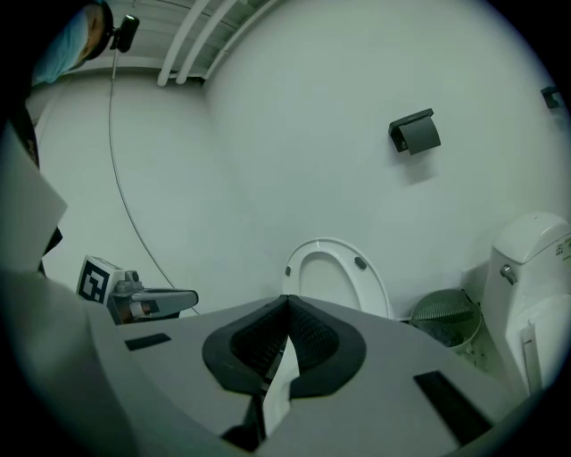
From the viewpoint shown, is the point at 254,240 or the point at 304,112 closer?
the point at 304,112

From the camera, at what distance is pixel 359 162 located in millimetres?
535

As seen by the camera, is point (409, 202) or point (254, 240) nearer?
point (409, 202)

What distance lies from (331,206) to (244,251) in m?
0.705

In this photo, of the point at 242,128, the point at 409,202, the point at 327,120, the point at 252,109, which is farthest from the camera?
the point at 242,128

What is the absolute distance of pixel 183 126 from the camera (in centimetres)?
80.1

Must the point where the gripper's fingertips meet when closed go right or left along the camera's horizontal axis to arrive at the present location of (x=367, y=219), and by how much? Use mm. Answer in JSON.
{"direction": "right", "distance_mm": 387}

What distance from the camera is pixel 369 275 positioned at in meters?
0.330

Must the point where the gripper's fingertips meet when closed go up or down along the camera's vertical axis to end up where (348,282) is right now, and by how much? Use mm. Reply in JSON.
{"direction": "down", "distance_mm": 111}

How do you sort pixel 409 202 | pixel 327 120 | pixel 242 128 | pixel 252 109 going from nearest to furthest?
1. pixel 409 202
2. pixel 327 120
3. pixel 252 109
4. pixel 242 128

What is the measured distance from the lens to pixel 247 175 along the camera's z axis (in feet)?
3.110

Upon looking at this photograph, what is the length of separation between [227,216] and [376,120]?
106.5cm

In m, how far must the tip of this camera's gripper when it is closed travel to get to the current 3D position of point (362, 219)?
0.627

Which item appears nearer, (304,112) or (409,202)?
(409,202)

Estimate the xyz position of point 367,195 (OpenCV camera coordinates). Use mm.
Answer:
(366, -154, 561)

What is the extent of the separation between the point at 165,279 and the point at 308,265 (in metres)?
0.756

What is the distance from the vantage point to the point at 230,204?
100.9 centimetres

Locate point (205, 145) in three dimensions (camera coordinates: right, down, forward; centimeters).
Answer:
(-70.0, -72.1, 94.1)

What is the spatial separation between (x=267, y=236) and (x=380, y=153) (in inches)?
34.14

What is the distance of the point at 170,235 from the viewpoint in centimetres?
64.8

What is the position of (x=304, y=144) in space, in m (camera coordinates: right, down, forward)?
(0.091, -0.453, 0.646)

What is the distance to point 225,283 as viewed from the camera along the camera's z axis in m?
0.823

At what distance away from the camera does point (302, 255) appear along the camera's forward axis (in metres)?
0.470

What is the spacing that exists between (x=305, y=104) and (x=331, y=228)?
689 millimetres

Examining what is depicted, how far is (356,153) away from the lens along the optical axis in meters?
0.526

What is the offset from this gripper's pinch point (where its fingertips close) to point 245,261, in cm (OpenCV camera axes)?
(-31.0, 18.9, 87.9)

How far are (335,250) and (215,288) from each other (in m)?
0.778
